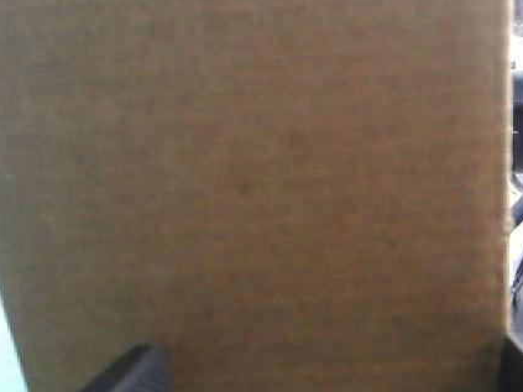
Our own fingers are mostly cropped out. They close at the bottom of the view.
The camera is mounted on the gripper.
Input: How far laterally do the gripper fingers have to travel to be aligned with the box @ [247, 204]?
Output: Left by 16 mm
